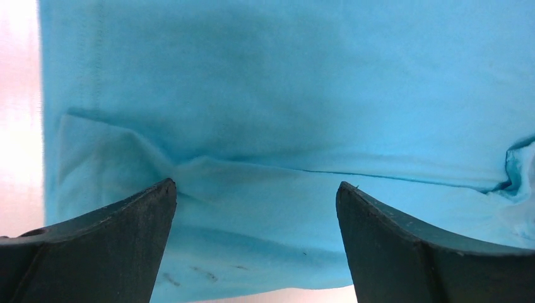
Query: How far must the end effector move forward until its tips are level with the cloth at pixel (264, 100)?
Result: 4 cm
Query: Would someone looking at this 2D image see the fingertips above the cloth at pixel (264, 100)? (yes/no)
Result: No
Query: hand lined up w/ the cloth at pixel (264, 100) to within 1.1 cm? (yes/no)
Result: No
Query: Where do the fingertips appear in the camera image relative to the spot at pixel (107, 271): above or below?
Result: Above
